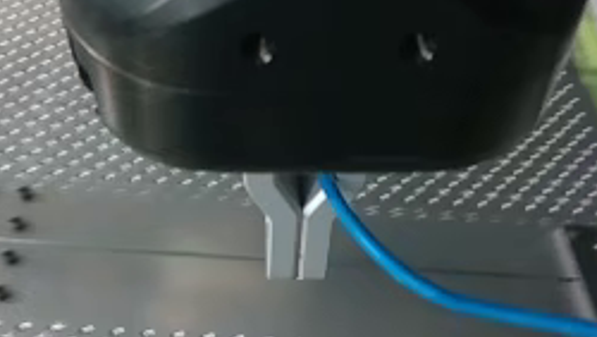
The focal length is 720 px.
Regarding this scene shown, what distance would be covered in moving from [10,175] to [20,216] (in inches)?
1.66

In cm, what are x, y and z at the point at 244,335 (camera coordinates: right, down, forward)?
(-3.6, 11.2, 47.8)

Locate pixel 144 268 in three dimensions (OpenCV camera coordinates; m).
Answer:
(-0.109, 0.071, 0.503)

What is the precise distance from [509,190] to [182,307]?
296 millimetres

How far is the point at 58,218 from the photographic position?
52.1 cm

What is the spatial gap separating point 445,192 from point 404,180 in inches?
1.34

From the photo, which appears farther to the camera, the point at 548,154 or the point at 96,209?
the point at 548,154

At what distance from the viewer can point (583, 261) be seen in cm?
57.1

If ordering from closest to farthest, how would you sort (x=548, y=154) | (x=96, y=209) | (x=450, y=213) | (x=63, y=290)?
(x=63, y=290), (x=96, y=209), (x=450, y=213), (x=548, y=154)

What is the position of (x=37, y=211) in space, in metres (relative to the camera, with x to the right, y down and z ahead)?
(-0.192, 0.031, 0.522)

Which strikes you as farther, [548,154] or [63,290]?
[548,154]

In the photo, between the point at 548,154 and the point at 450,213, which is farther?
the point at 548,154

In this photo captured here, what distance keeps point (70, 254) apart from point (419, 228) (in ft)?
0.87

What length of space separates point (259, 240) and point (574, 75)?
391 mm

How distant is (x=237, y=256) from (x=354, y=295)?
89mm

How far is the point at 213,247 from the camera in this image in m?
0.53

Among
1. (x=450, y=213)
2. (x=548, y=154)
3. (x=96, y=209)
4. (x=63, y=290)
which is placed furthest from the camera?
(x=548, y=154)

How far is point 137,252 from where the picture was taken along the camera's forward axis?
512 millimetres

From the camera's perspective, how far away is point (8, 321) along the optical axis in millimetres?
456

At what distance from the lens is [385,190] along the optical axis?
59.6cm

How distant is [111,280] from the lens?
1.610 feet

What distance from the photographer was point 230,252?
525 mm

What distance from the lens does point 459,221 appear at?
585 mm
